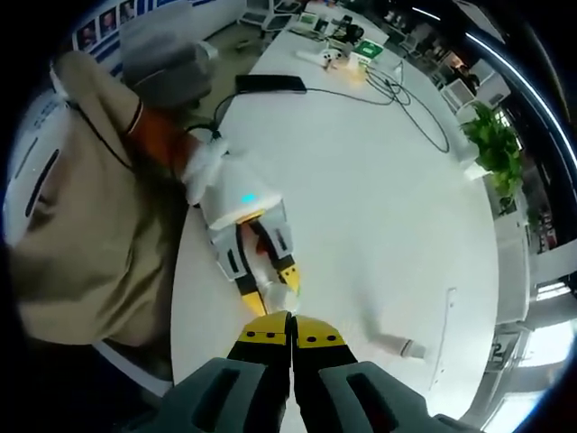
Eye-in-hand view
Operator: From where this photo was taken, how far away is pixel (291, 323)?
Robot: Roughly 9.3 cm.
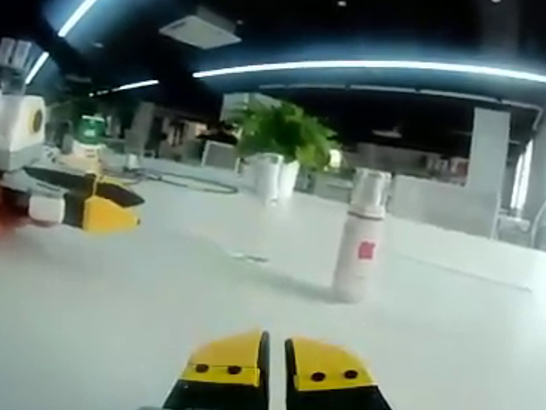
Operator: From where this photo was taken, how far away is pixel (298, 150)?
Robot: Roughly 92.7 cm.
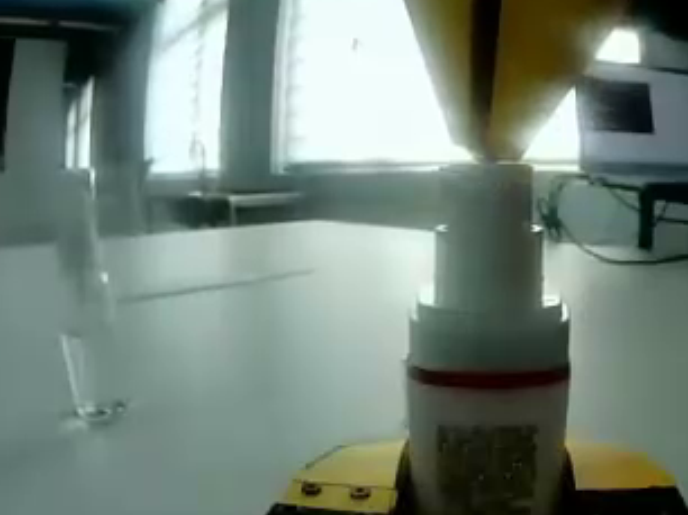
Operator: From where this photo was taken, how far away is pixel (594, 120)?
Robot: Roughly 84.8 cm.
